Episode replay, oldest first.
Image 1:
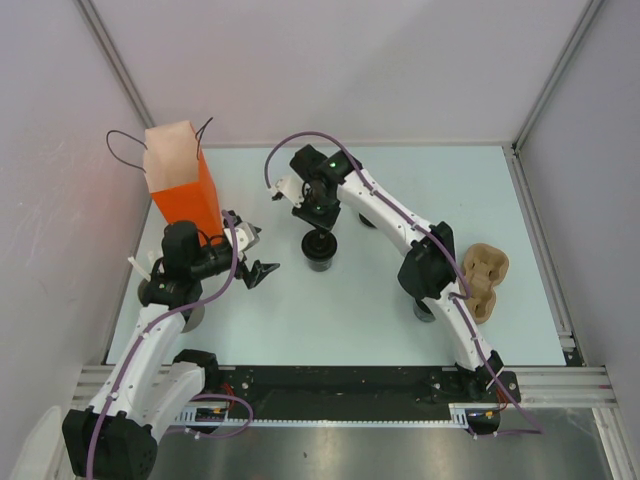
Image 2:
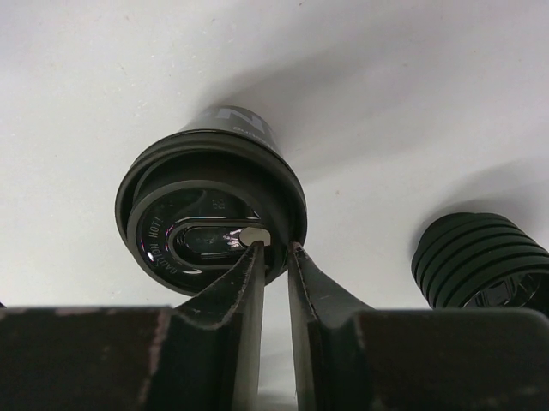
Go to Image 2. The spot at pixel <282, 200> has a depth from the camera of 0.15 m.
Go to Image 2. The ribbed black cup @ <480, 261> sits 0.22 m from the camera.
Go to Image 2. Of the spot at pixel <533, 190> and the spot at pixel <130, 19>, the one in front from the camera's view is the spot at pixel <130, 19>.
